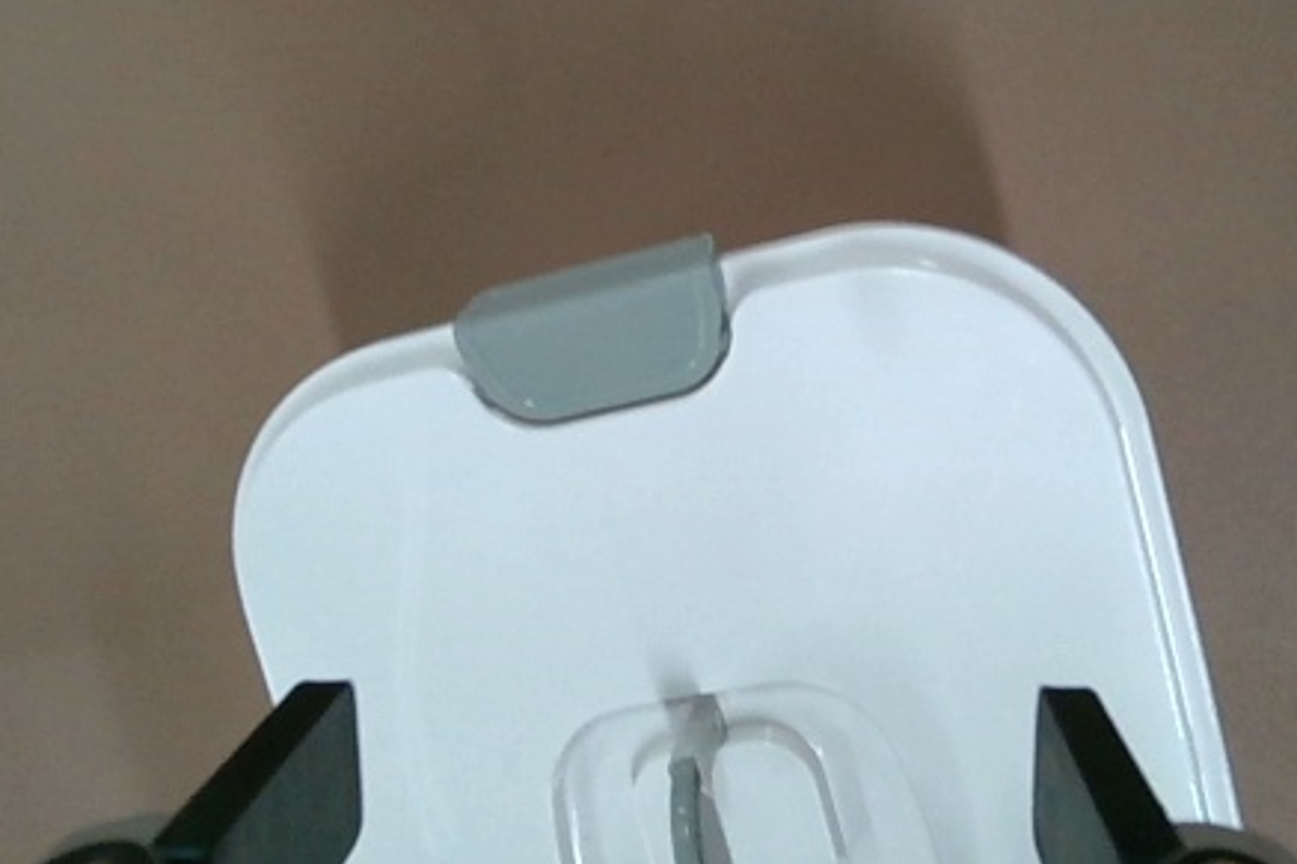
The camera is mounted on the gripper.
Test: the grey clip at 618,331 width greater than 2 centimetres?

yes

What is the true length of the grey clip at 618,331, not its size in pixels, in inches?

About 2.5 inches, I think.

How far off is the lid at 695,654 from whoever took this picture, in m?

0.281 metres from the camera.

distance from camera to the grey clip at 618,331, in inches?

I'd say 10.5 inches.

